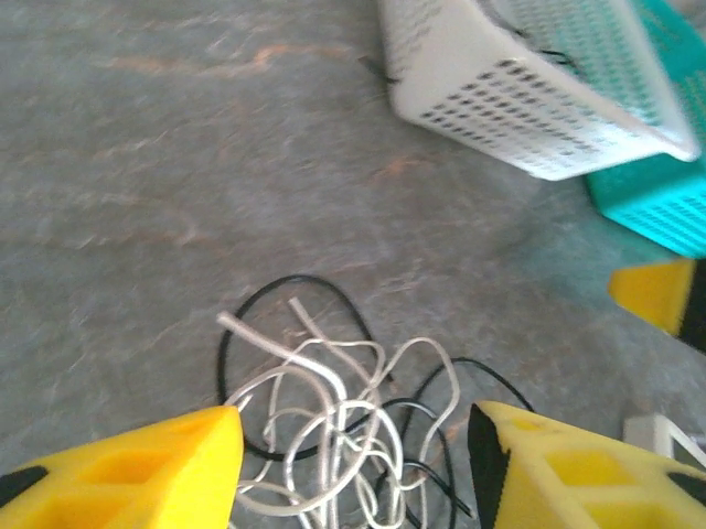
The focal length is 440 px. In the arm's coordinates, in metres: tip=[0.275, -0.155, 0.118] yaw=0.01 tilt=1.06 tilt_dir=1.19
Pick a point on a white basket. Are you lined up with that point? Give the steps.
White basket: at (471, 83)
Going straight down, the gripper lands at: (208, 457)
Error right in the image: about 0.109 m
Error up in the image: about 0.213 m
Image right, in the arm's axes = (cos(yaw), sin(yaw)) = (cos(0.01), sin(0.01)) = (1.000, 0.010)
Image up, in the arm's axes = (-sin(yaw), cos(yaw)) = (-0.010, 1.000)
Move = error right * image right + error up * image up = 0.109 * (1.000, 0.010) + 0.213 * (-0.010, 1.000) = (0.107, 0.214) m
New position = tip + move = (0.275, -0.155) + (0.107, 0.214) = (0.382, 0.059) m
Length of the move = sqrt(0.107^2 + 0.214^2) = 0.239 m
Lined up (within 0.02 m)? 0.239 >= 0.02, so no
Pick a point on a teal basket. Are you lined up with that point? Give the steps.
Teal basket: at (653, 195)
Going straight down, the gripper lands at: (208, 457)
Error right in the image: about 0.355 m
Error up in the image: about 0.229 m
Image right, in the arm's axes = (cos(yaw), sin(yaw)) = (cos(0.01), sin(0.01)) = (1.000, 0.010)
Image up, in the arm's axes = (-sin(yaw), cos(yaw)) = (-0.010, 1.000)
Move = error right * image right + error up * image up = 0.355 * (1.000, 0.010) + 0.229 * (-0.010, 1.000) = (0.353, 0.233) m
New position = tip + move = (0.275, -0.155) + (0.353, 0.233) = (0.628, 0.078) m
Length of the move = sqrt(0.353^2 + 0.233^2) = 0.423 m
Lined up (within 0.02 m)? 0.423 >= 0.02, so no
